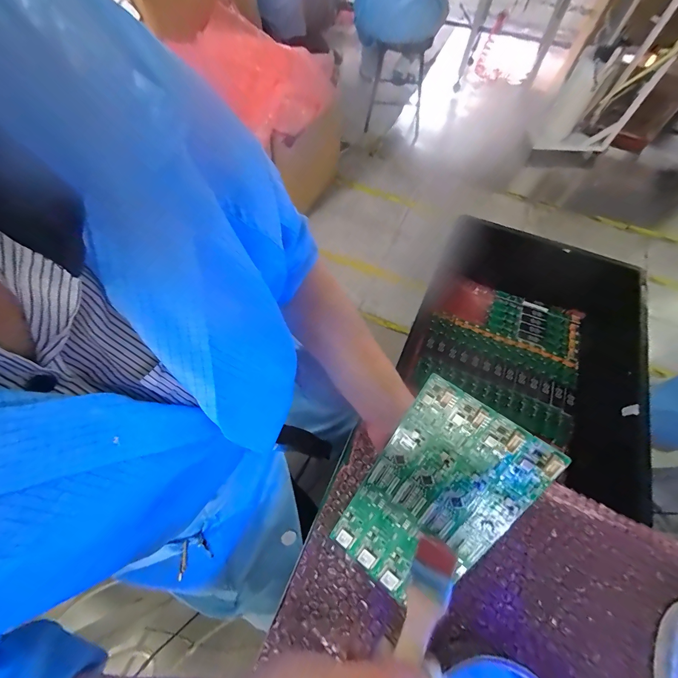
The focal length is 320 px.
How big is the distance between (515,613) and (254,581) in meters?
0.309

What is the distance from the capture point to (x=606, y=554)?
0.340 m

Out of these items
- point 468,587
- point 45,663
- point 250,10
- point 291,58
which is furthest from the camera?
point 250,10

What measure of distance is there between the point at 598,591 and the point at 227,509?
0.415 m

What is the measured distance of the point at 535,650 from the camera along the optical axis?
303 mm

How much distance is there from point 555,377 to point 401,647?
68.5cm

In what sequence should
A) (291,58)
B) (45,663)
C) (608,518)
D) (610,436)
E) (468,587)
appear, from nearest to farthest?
1. (45,663)
2. (468,587)
3. (608,518)
4. (610,436)
5. (291,58)

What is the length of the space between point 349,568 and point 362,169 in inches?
84.18

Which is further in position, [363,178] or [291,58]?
[363,178]

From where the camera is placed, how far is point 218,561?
402 millimetres

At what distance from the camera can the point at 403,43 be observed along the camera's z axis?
5.821ft

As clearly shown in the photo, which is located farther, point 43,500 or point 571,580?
point 571,580

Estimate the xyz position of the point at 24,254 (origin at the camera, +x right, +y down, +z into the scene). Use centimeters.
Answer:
(-13.4, -3.6, 13.4)

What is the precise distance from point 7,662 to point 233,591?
10.46 inches

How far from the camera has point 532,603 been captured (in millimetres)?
321

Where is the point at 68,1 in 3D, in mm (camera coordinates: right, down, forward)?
(-122, -152, 142)

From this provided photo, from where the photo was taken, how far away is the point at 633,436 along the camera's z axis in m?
0.527

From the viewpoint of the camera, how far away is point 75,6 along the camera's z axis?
144mm

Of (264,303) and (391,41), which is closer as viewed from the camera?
(264,303)

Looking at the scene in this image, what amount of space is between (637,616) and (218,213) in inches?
21.05

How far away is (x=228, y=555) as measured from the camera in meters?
0.404

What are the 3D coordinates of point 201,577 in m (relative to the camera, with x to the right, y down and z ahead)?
(-0.173, 0.299, 0.397)

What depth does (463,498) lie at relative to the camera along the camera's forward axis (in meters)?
0.244
